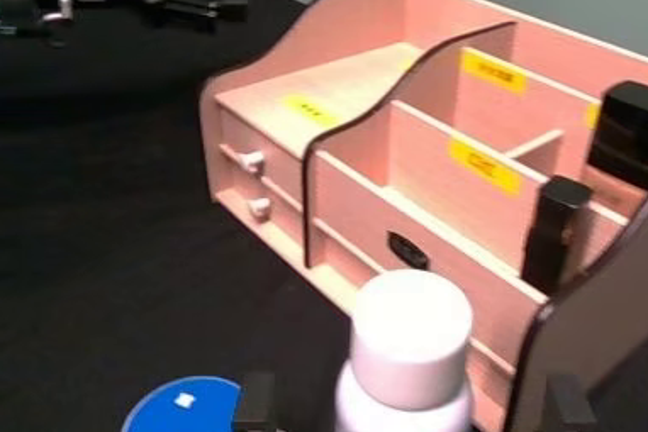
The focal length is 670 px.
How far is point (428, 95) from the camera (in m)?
0.417
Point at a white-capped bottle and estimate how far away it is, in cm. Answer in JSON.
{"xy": [404, 404], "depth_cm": 19.2}
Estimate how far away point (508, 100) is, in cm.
40.8
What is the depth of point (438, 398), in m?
0.193
